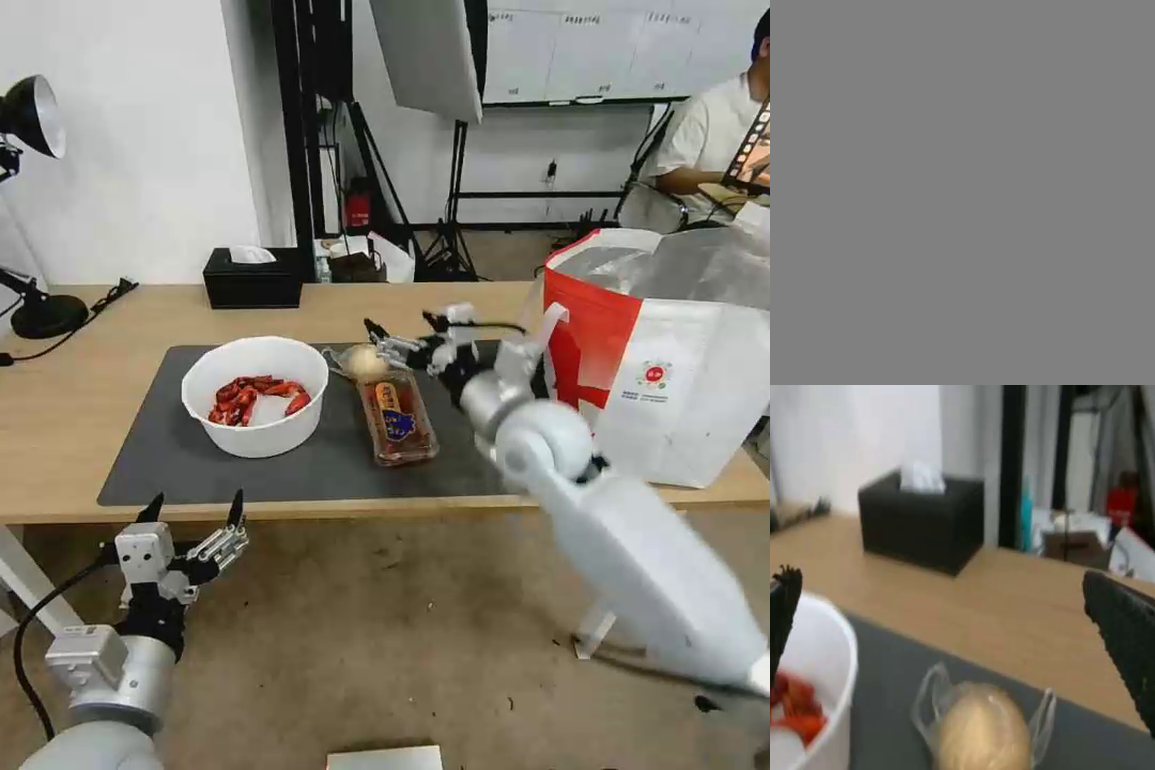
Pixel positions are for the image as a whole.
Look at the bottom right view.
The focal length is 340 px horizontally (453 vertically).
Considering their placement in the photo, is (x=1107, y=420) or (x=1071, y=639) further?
(x=1107, y=420)

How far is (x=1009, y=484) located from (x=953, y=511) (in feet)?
0.890

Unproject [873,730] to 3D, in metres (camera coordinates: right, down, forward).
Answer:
(-0.089, 0.114, 0.332)

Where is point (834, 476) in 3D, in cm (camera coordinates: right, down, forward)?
(-31.1, -18.5, 79.9)

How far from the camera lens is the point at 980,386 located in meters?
0.747

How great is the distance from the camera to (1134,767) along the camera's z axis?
31.4 centimetres

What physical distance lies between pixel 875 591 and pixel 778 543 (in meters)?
0.303

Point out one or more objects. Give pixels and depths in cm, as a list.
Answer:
- bun (982, 740): 25.9 cm

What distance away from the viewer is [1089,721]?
348 millimetres

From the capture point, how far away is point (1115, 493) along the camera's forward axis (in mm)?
2386

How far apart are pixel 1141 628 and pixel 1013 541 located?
704mm

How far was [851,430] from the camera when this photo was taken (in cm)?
73.2

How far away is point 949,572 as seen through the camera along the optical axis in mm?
568

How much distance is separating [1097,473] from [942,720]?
1561 mm

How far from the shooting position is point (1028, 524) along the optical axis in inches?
37.46

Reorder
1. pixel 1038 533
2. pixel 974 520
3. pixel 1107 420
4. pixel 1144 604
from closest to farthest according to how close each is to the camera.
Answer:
pixel 1144 604
pixel 974 520
pixel 1038 533
pixel 1107 420

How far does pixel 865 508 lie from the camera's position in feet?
1.960

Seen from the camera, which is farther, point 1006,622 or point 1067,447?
point 1067,447
